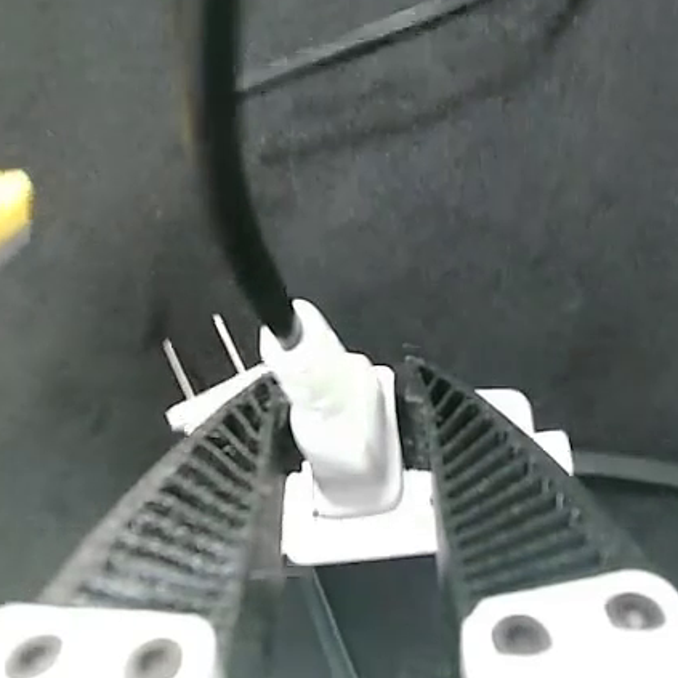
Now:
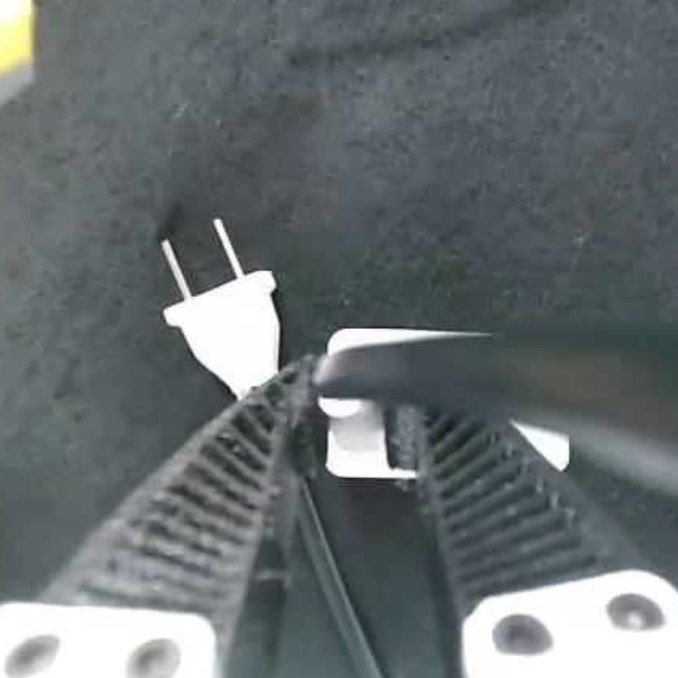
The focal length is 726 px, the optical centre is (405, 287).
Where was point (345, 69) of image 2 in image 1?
[317, 164]
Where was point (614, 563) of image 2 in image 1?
on the gripper
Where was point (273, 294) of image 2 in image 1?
hidden
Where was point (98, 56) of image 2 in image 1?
[81, 177]
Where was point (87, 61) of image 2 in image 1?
[70, 183]
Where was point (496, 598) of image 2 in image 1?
on the gripper
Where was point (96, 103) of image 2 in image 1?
[80, 222]
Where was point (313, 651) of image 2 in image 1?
out of view
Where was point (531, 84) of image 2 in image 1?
[504, 157]
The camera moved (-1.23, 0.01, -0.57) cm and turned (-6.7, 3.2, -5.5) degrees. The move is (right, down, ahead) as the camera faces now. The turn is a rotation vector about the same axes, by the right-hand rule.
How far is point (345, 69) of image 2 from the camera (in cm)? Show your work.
Match in image 1: (317, 164)
Lens distortion: small
With the camera's turn undone = (317, 164) rotated by (6.7, -3.2, 5.5) degrees = (289, 63)
Disparity in x = 289 − 345 = -56 px
Pixels from centre = 289 − 405 = -116 px
Depth = (focal length × move right − pixels from centre × move ahead) / disparity = (726 × (-1.23) − (-116) × (-0.57)) / (-56) = (-892.98 − 66.12) / (-56) = -959.1 / (-56) = 17.1 cm
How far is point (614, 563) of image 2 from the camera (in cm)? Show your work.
Match in image 1: it moves with the camera, so can't triangulate
Estimated depth ≈ 8.3 cm
